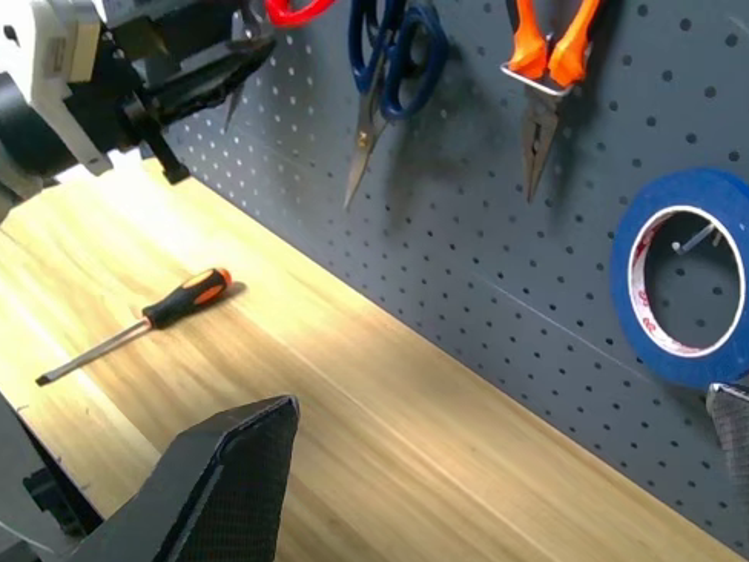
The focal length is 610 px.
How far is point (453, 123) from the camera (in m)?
0.423
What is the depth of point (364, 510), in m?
0.435
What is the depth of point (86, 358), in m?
0.507
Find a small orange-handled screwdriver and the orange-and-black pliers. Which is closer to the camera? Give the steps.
Small orange-handled screwdriver: pixel (204, 287), depth ≈ 56.0 cm
Orange-and-black pliers: pixel (528, 65), depth ≈ 32.8 cm
Depths: 32.8 < 56.0
Closer: orange-and-black pliers
